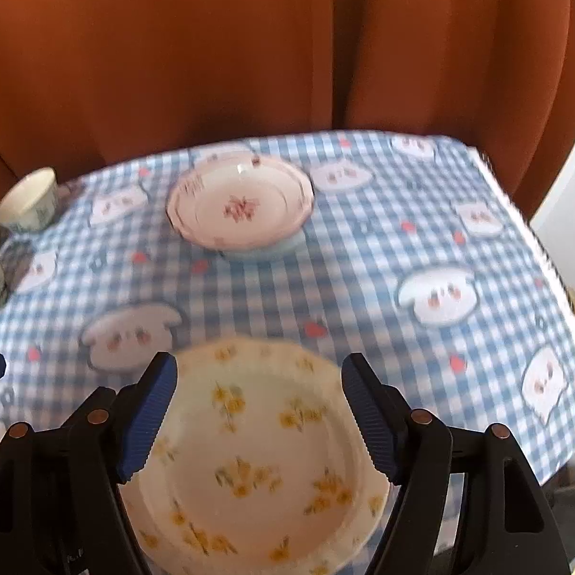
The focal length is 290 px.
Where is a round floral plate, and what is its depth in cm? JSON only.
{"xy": [240, 201], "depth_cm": 36.8}
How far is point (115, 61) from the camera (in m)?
0.294
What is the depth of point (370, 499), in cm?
14.6
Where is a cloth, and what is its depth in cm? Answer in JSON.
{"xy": [418, 268], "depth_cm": 30.4}
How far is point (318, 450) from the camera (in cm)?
19.5
